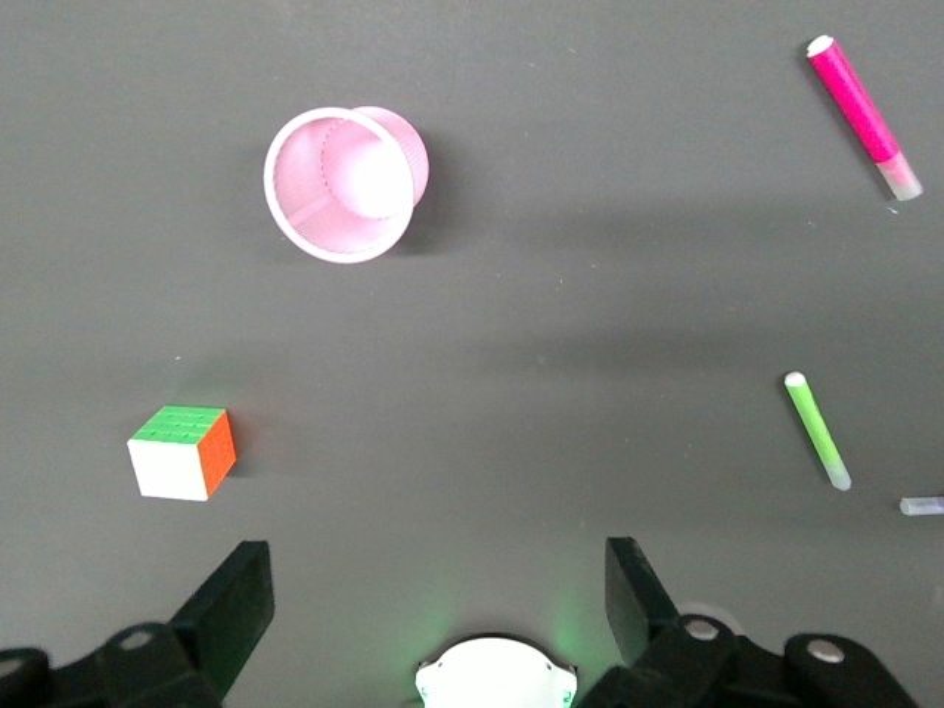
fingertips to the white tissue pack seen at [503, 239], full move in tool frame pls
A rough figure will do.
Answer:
no white tissue pack visible
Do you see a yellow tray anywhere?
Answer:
no
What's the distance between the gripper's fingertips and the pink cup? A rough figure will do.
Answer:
~0.34 metres
